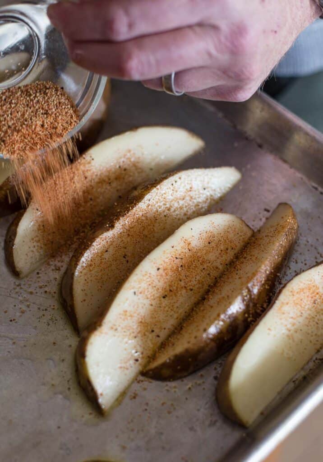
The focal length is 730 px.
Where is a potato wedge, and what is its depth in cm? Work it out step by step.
Pixel: (155, 303)
Edge pixels: (83, 388), (229, 214)
Apparent span = √((229 − 83)² + (388 − 214)²) = 227 px
Physical span ≈ 10.7 cm
Depth = focal length × physical span ÷ apparent span = 730 × 10.7 ÷ 227 = 34.4 cm
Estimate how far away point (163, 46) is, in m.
0.28
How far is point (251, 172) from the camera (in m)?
0.43
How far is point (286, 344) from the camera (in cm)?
33.5
